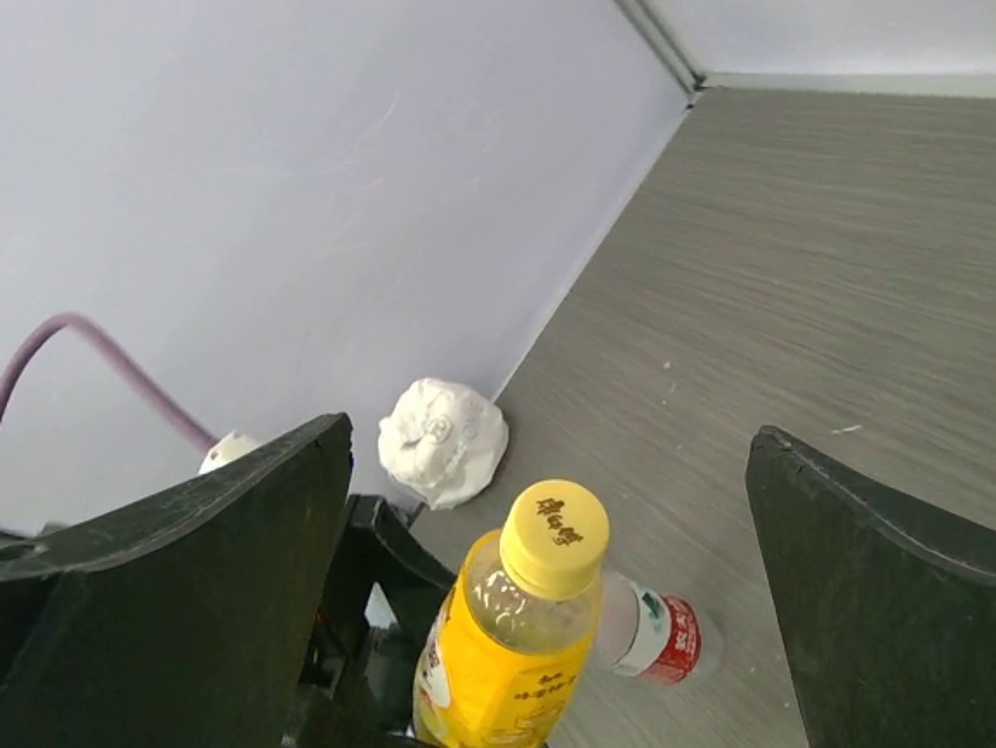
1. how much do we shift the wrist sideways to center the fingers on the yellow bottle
Left: 15 mm
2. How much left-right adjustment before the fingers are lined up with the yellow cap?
Right: 3 mm
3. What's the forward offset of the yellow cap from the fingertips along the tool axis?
13 mm
